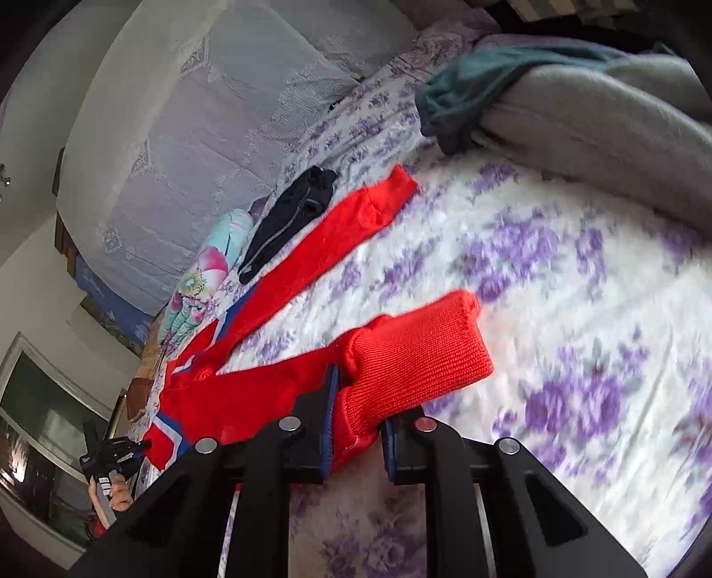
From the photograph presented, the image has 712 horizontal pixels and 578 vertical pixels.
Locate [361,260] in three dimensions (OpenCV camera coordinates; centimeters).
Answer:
(0.3, -3.9, 25.0)

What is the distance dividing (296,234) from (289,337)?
27.7cm

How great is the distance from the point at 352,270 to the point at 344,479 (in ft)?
0.584

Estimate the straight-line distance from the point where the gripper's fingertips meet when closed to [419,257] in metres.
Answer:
0.098

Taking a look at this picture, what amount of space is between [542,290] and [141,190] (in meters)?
1.242

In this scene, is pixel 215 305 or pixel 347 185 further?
pixel 215 305

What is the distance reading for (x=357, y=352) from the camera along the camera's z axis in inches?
4.20

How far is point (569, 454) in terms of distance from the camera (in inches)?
2.25

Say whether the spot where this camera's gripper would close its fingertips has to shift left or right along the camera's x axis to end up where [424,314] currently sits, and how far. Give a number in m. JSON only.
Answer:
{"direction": "right", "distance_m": 0.025}

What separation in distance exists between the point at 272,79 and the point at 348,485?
872 mm

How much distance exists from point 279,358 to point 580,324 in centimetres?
23.2

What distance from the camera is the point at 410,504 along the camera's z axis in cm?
8.8

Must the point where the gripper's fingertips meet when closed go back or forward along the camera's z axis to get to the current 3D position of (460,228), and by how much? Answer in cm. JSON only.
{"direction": "forward", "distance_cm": 4.2}

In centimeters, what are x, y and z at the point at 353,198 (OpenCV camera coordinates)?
(-0.5, -12.0, 29.8)

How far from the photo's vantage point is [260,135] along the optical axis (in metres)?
0.695

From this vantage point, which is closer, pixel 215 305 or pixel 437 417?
pixel 437 417

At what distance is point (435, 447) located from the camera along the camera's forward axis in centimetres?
6.5

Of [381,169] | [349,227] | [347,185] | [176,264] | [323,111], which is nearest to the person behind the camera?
[349,227]

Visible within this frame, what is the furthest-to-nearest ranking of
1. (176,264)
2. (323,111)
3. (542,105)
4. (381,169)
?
(176,264), (323,111), (381,169), (542,105)

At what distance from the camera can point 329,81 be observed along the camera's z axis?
556 millimetres

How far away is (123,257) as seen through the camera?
94.0 cm

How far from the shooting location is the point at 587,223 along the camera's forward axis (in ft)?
0.318

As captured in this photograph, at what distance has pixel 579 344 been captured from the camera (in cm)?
7.6

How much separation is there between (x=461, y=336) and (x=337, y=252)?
0.213 metres

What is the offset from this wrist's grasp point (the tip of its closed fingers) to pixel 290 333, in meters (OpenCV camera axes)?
(-0.066, -0.007, 0.132)

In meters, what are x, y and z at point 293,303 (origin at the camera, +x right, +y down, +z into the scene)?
(-0.071, 0.000, 0.301)
